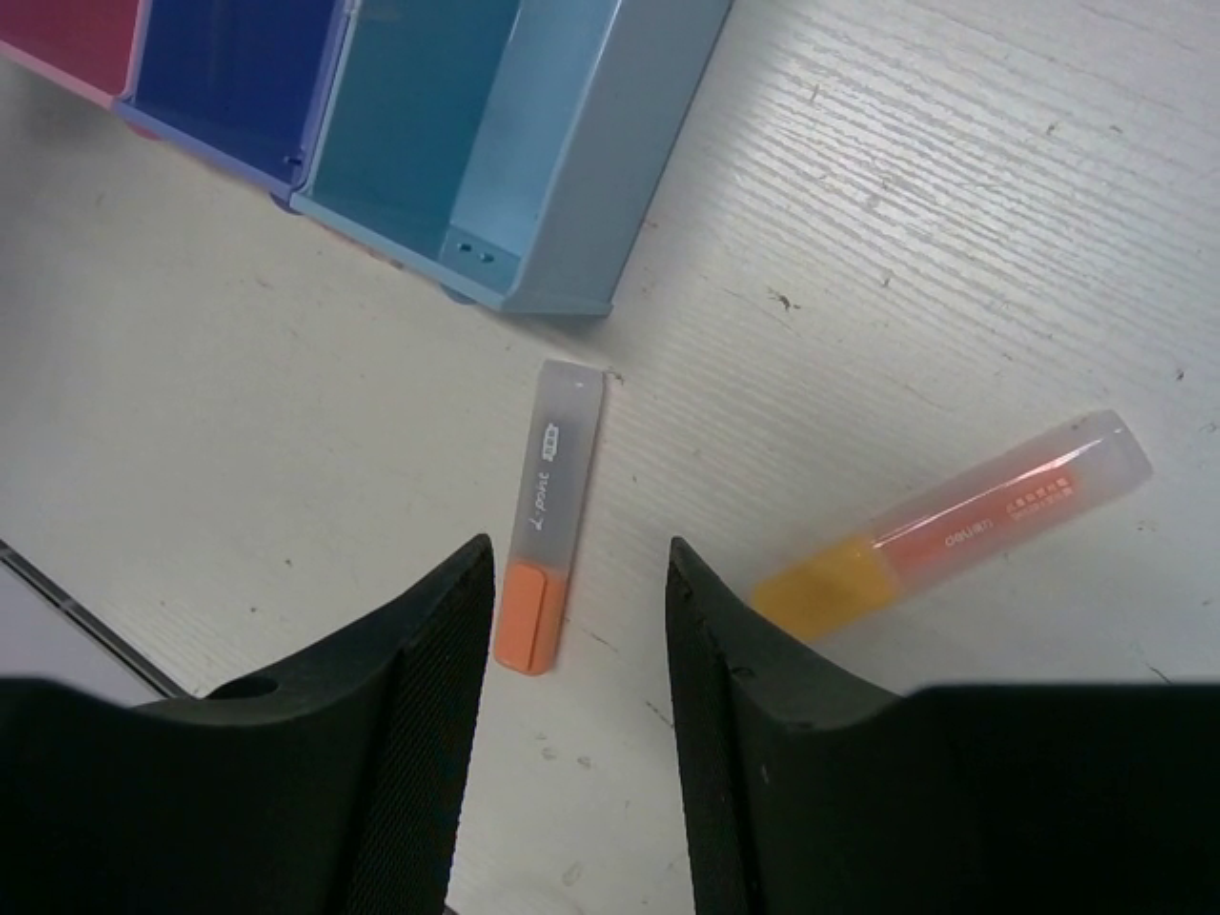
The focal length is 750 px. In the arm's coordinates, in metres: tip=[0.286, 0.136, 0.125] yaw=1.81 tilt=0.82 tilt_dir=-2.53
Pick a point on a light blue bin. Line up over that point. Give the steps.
Light blue bin: pixel (498, 132)
Where the gripper would land: (714, 475)
Error right in the picture: about -0.078 m
Error up in the picture: about 0.117 m
Picture right, in the arm's axes = (cos(yaw), sin(yaw)) = (cos(1.81), sin(1.81)) = (-0.237, 0.972)
Picture up, in the arm's axes = (-sin(yaw), cos(yaw)) = (-0.972, -0.237)
Move = error right * picture right + error up * picture up = -0.078 * (-0.237, 0.972) + 0.117 * (-0.972, -0.237) = (-0.095, -0.104) m
New position = tip + move = (0.286, 0.136) + (-0.095, -0.104) = (0.191, 0.032) m
Distance to move = sqrt((-0.095)^2 + (-0.104)^2) = 0.141 m
Lined up already (within 0.02 m)? 0.141 >= 0.02, so no
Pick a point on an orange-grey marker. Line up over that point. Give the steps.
Orange-grey marker: pixel (565, 408)
Where the gripper would land: (714, 475)
Error right in the picture: about -0.050 m
Error up in the picture: about 0.022 m
Picture right, in the arm's axes = (cos(yaw), sin(yaw)) = (cos(1.81), sin(1.81)) = (-0.237, 0.972)
Picture up, in the arm's axes = (-sin(yaw), cos(yaw)) = (-0.972, -0.237)
Move = error right * picture right + error up * picture up = -0.050 * (-0.237, 0.972) + 0.022 * (-0.972, -0.237) = (-0.010, -0.054) m
New position = tip + move = (0.286, 0.136) + (-0.010, -0.054) = (0.276, 0.082) m
Distance to move = sqrt((-0.010)^2 + (-0.054)^2) = 0.055 m
Lined up already (within 0.02 m)? 0.055 >= 0.02, so no
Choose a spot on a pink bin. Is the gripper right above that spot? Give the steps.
Pink bin: pixel (79, 42)
Where the gripper would land: (714, 475)
Error right in the picture: about -0.226 m
Error up in the picture: about 0.152 m
Picture right, in the arm's axes = (cos(yaw), sin(yaw)) = (cos(1.81), sin(1.81)) = (-0.237, 0.972)
Picture up, in the arm's axes = (-sin(yaw), cos(yaw)) = (-0.972, -0.237)
Move = error right * picture right + error up * picture up = -0.226 * (-0.237, 0.972) + 0.152 * (-0.972, -0.237) = (-0.094, -0.256) m
New position = tip + move = (0.286, 0.136) + (-0.094, -0.256) = (0.192, -0.120) m
Distance to move = sqrt((-0.094)^2 + (-0.256)^2) = 0.273 m
Lined up (within 0.02 m)? 0.273 >= 0.02, so no
